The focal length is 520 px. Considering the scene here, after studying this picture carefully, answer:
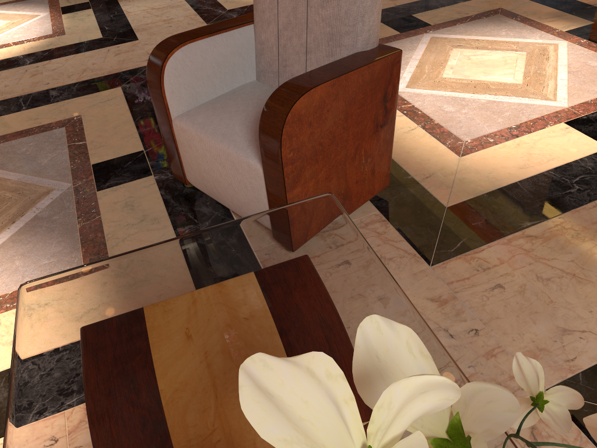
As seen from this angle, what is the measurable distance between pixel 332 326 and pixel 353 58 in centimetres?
100

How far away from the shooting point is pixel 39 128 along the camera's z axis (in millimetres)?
2715

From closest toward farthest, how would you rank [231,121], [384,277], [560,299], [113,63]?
1. [384,277]
2. [560,299]
3. [231,121]
4. [113,63]

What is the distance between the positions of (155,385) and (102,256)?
1119 mm

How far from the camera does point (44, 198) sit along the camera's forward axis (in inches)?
86.7

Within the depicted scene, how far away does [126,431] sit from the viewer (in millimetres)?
812

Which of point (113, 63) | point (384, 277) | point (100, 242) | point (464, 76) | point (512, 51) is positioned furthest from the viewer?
point (113, 63)

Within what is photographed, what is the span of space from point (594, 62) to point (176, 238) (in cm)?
258

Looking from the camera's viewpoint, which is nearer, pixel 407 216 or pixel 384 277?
pixel 384 277

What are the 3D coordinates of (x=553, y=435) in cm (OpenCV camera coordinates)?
(61, 55, 124)

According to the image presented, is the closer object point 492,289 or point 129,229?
point 492,289

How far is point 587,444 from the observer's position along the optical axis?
3.98 feet

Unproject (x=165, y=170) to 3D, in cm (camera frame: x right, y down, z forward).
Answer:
(-59, -15, 229)

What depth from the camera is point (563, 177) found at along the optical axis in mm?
2009

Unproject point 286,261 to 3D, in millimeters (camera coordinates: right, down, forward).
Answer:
(-25, 121, 1080)

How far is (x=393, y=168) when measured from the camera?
216cm

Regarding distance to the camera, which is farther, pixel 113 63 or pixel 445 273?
pixel 113 63

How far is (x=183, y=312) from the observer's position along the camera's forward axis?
0.99m

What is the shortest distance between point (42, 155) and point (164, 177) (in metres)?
0.70

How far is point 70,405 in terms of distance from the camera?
2.81ft

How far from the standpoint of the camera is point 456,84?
2.69 meters

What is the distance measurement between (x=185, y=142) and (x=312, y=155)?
576 mm

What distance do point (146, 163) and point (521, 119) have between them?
173cm
